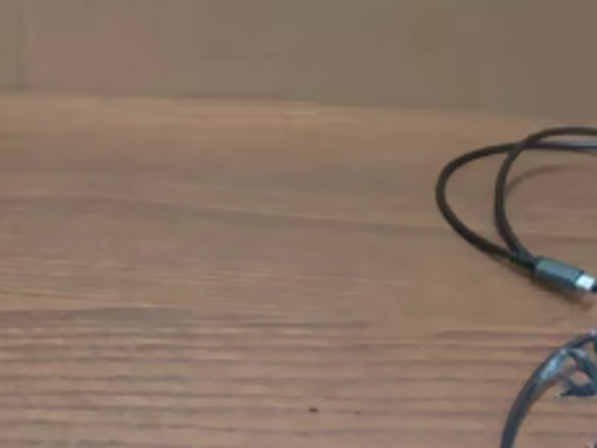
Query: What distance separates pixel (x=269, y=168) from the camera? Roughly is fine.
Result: Somewhere near 54 centimetres.
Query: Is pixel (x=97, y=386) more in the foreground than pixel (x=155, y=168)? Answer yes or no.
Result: Yes.
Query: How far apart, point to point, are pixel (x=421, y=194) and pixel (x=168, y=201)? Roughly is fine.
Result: Close to 15 centimetres.
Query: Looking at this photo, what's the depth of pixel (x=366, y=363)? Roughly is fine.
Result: Somewhere near 39 centimetres.
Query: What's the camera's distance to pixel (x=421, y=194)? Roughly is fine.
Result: Close to 53 centimetres.
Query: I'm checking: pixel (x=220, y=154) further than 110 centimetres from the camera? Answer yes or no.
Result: No.
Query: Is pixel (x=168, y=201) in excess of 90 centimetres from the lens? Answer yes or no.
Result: No.
